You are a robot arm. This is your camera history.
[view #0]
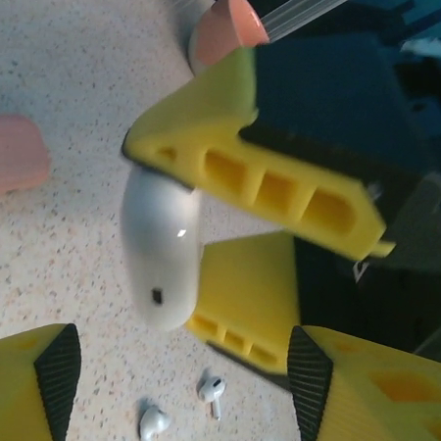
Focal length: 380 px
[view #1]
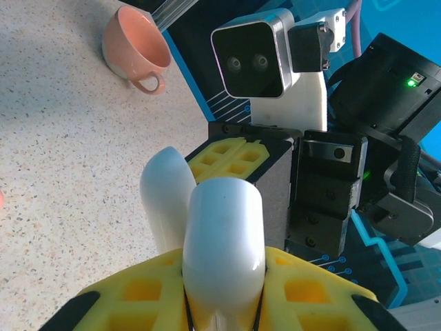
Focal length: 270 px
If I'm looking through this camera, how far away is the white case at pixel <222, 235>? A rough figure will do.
6 centimeters

